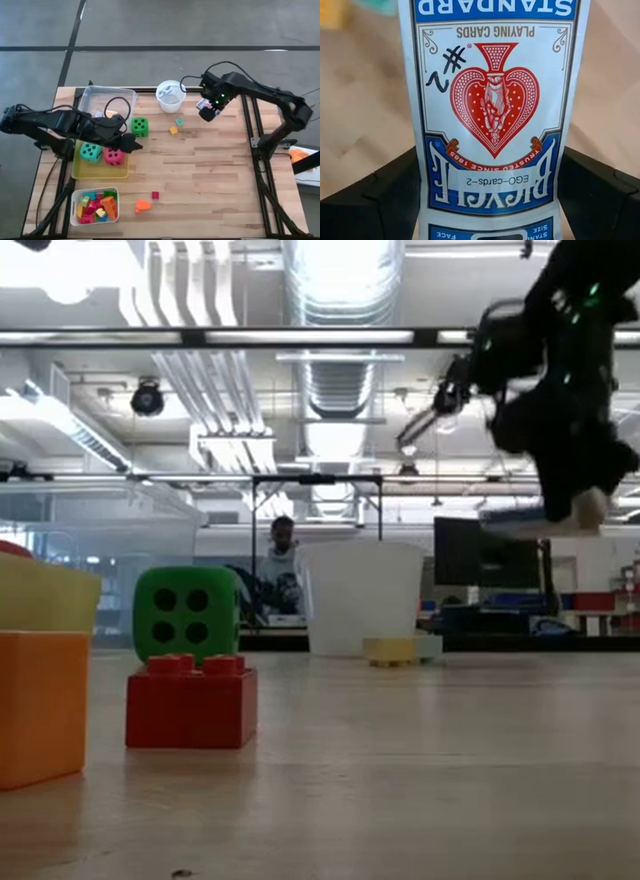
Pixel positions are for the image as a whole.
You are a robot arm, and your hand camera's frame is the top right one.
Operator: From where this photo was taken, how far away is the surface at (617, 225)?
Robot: 0.06 metres.
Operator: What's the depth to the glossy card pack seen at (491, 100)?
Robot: 0.08 metres.
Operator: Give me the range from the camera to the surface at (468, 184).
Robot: 0.08 metres.
